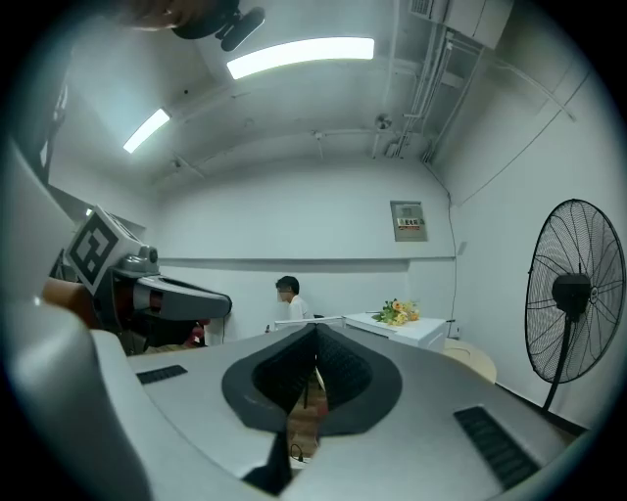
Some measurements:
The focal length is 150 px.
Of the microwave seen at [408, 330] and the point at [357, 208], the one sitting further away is the point at [357, 208].
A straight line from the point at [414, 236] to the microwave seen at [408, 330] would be 1.53m long.
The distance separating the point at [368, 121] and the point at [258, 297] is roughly 2.72m.
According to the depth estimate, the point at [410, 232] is 1.64m from the camera.
